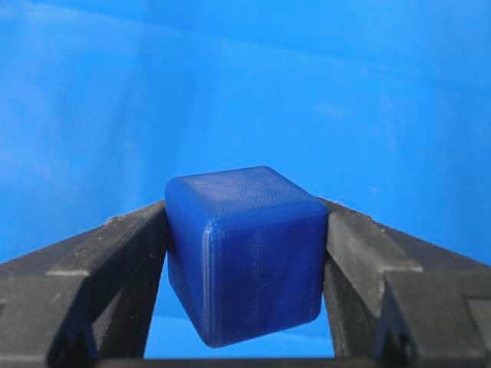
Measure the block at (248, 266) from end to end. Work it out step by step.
Physical size ≈ 5.0 cm
Endpoints: (244, 168), (252, 338)
Size in pixels = √((252 − 244)² + (338 − 168)²) = 170 px
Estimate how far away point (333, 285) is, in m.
0.128
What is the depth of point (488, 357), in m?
0.078
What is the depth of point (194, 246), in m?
0.126
